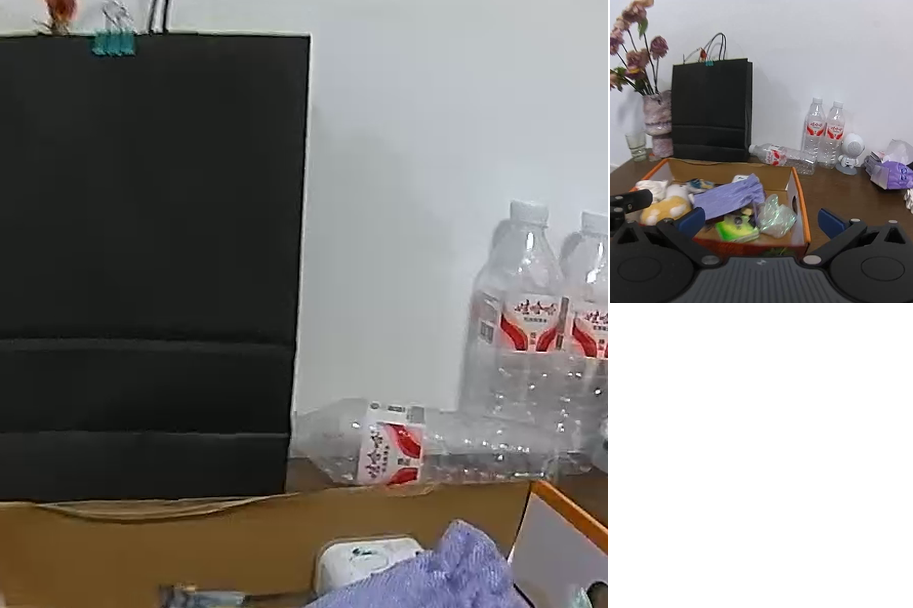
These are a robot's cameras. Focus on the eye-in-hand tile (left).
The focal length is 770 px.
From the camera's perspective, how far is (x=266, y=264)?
0.492 m

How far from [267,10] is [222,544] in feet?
1.312

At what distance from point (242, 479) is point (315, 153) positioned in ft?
0.854

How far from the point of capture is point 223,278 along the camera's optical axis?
0.489 meters

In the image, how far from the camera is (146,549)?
38.5cm

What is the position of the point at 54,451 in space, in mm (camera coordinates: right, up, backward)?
(-165, -95, -484)

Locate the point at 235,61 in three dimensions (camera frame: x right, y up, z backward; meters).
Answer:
(-0.040, 0.155, -0.468)

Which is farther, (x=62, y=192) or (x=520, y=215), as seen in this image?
(x=520, y=215)

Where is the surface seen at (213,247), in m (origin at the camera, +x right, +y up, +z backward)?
(-0.057, 0.036, -0.484)

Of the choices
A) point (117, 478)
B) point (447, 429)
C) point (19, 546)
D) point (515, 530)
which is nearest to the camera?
point (19, 546)

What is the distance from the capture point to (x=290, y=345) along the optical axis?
1.657 ft

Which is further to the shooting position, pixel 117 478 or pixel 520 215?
pixel 520 215

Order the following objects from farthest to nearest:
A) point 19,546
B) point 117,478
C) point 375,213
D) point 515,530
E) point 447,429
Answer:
point 375,213 → point 447,429 → point 117,478 → point 515,530 → point 19,546

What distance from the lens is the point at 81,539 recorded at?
37.4cm

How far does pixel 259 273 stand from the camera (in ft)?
1.615

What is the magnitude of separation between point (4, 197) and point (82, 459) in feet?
0.595

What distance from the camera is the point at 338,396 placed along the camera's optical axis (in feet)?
2.123

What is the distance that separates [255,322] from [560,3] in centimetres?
39.6

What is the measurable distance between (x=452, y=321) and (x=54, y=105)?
0.371 m

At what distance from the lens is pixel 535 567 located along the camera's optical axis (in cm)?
43.4

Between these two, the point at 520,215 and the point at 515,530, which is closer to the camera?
the point at 515,530

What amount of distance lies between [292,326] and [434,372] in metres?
0.203

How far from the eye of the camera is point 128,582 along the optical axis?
386 millimetres
